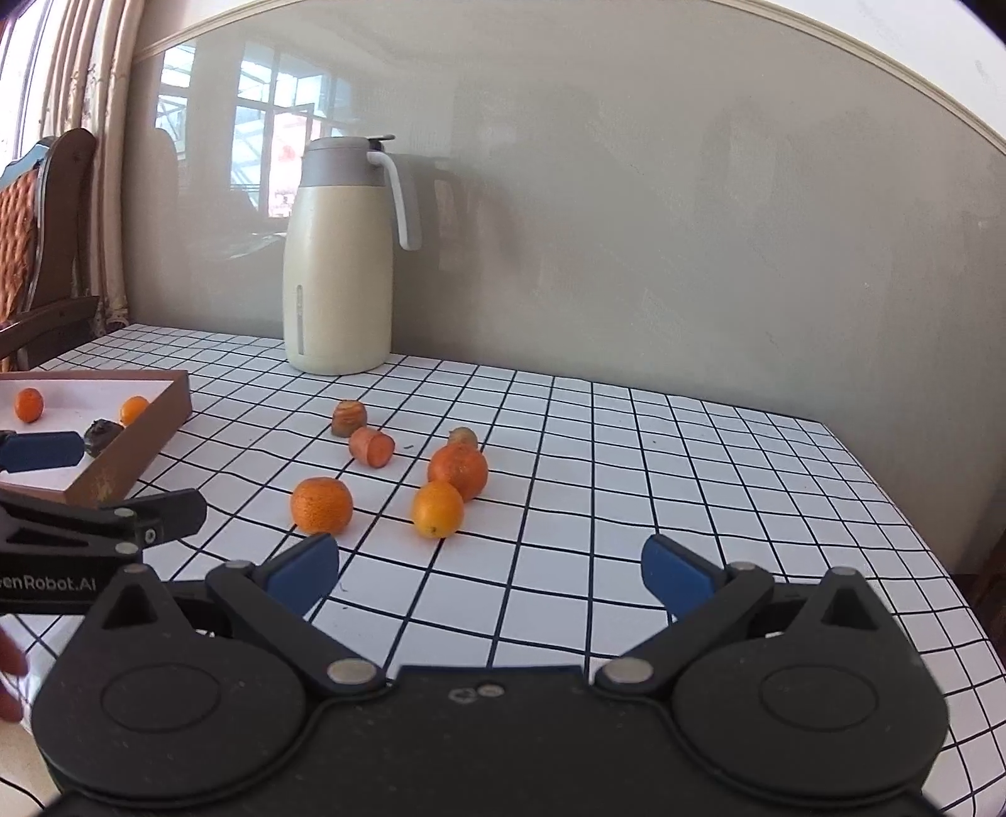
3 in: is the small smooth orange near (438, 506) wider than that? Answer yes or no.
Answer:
No
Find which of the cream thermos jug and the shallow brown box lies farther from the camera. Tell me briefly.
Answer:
Farther: the cream thermos jug
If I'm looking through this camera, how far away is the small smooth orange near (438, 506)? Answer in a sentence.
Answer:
I'd estimate 11.2 in.
